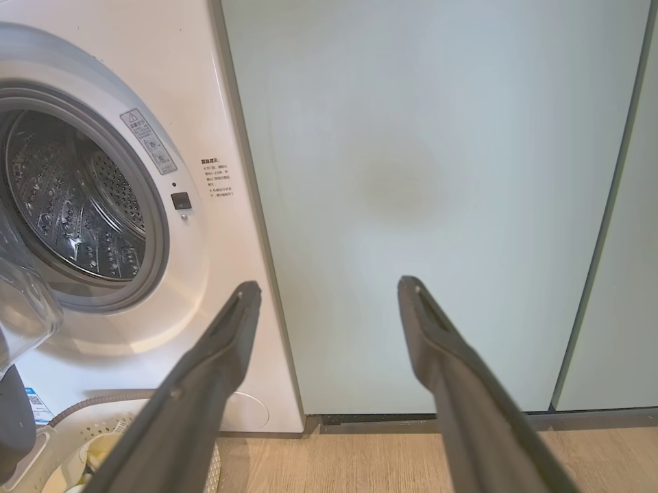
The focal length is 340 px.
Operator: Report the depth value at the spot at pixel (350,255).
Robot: That's 431 mm.
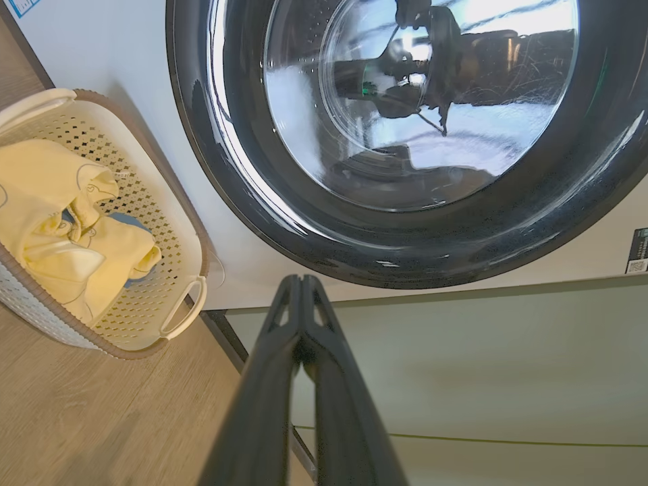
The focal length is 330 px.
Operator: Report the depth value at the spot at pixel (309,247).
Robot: That's 436 mm.
